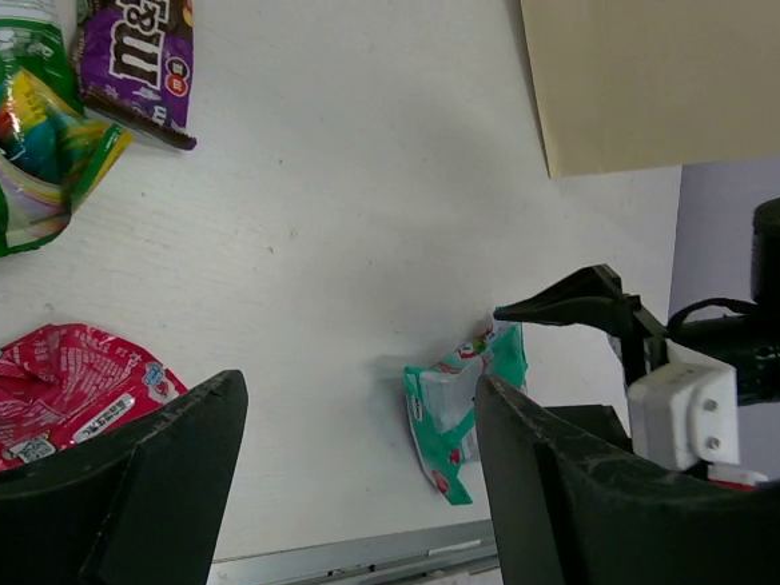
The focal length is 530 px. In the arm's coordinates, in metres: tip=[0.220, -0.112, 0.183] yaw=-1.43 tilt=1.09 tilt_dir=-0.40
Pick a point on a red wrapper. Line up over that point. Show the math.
Red wrapper: at (64, 383)
Spot straight below the gripper: (148, 352)
Error right in the image ≈ -0.042 m
Error up in the image ≈ -0.010 m
Image right, in the arm's axes = (cos(yaw), sin(yaw)) = (cos(-1.43), sin(-1.43)) = (0.140, -0.990)
Image up, in the arm's axes = (-sin(yaw), cos(yaw)) = (0.990, 0.140)
Move = error right × image right + error up × image up = -0.042 × (0.140, -0.990) + (-0.010) × (0.990, 0.140) = (-0.016, 0.040) m
New position = tip + move = (0.220, -0.112) + (-0.016, 0.040) = (0.204, -0.072) m
Length of the move = √((-0.016)² + 0.040²) = 0.043 m
Lined up before the move (within 0.02 m)? 0.043 ≥ 0.02, so no
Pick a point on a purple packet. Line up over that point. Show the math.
Purple packet: at (134, 52)
Spot straight below the gripper: (148, 352)
Error right in the image ≈ -0.008 m
Error up in the image ≈ 0.146 m
Image right, in the arm's axes = (cos(yaw), sin(yaw)) = (cos(-1.43), sin(-1.43)) = (0.140, -0.990)
Image up, in the arm's axes = (-sin(yaw), cos(yaw)) = (0.990, 0.140)
Move = error right × image right + error up × image up = -0.008 × (0.140, -0.990) + 0.146 × (0.990, 0.140) = (0.143, 0.028) m
New position = tip + move = (0.220, -0.112) + (0.143, 0.028) = (0.363, -0.084) m
Length of the move = √(0.143² + 0.028²) = 0.146 m
Lined up before the move (within 0.02 m)? 0.146 ≥ 0.02, so no
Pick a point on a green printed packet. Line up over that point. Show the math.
Green printed packet: at (438, 390)
Spot straight below the gripper: (148, 352)
Error right in the image ≈ 0.197 m
Error up in the image ≈ -0.036 m
Image right, in the arm's axes = (cos(yaw), sin(yaw)) = (cos(-1.43), sin(-1.43)) = (0.140, -0.990)
Image up, in the arm's axes = (-sin(yaw), cos(yaw)) = (0.990, 0.140)
Move = error right × image right + error up × image up = 0.197 × (0.140, -0.990) + (-0.036) × (0.990, 0.140) = (-0.008, -0.200) m
New position = tip + move = (0.220, -0.112) + (-0.008, -0.200) = (0.212, -0.312) m
Length of the move = √((-0.008)² + (-0.200)²) = 0.200 m
Lined up before the move (within 0.02 m)? 0.200 ≥ 0.02, so no
